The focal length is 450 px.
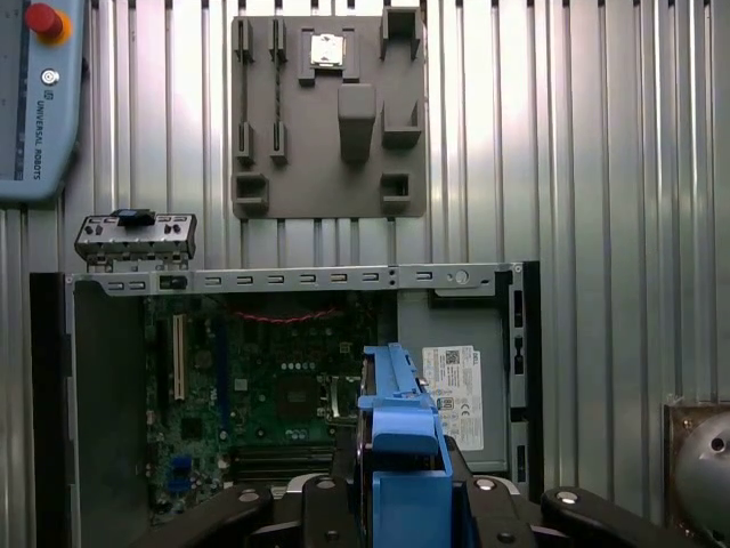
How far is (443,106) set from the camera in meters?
0.491

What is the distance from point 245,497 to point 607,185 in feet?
1.684

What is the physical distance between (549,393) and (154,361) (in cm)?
42.1

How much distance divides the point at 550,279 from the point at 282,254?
0.292 meters

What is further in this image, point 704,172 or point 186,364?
point 704,172

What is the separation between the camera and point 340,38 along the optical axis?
468 millimetres

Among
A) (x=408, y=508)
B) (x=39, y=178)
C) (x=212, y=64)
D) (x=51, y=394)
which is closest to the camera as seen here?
(x=408, y=508)

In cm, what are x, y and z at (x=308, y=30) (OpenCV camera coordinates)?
(-5.9, -26.2, 47.0)

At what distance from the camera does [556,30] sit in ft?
1.622

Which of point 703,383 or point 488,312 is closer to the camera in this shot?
point 488,312

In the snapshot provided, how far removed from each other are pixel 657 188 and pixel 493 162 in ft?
0.612

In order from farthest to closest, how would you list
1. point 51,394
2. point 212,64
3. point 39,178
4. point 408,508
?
point 212,64
point 39,178
point 51,394
point 408,508

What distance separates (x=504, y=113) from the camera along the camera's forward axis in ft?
1.614

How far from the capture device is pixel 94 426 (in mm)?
345

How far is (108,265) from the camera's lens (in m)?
0.358

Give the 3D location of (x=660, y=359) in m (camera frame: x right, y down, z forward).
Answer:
(0.327, 0.087, 0.493)

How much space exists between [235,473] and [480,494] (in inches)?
16.62

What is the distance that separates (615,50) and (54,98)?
596 millimetres

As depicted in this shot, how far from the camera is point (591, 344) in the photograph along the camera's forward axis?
0.492 meters

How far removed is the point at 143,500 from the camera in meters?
0.453

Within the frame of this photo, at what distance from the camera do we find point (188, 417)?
46.6cm

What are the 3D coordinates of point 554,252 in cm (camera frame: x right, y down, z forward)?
(20.7, -3.0, 49.2)
